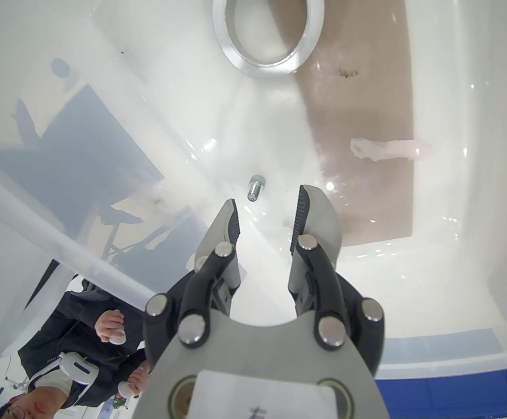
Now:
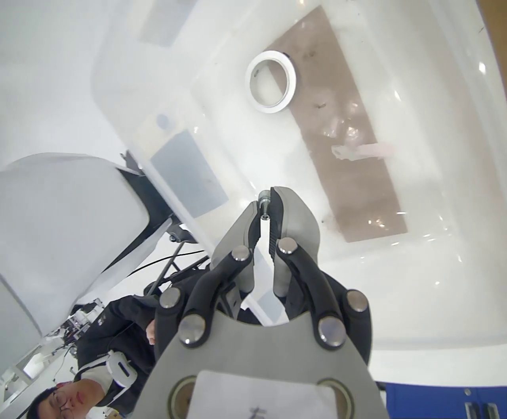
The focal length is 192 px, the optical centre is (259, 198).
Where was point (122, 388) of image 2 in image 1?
[85, 385]
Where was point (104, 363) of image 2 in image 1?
[58, 367]
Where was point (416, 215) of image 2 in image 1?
[425, 220]
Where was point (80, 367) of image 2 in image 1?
[30, 377]
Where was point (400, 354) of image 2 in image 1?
hidden
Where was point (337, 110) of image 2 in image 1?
[372, 86]
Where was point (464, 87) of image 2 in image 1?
out of view
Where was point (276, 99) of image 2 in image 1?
[274, 52]
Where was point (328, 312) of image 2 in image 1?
on the gripper
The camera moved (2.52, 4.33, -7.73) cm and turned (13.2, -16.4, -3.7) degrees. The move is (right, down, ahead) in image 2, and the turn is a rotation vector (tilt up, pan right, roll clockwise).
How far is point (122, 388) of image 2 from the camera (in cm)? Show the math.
Same point in image 1: (85, 385)
Lens distortion: too large to triangulate
Depth by eye: about 71.9 cm
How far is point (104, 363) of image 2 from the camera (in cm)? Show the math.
Same point in image 1: (58, 367)
Lens distortion: too large to triangulate
Depth by eye: about 76.2 cm
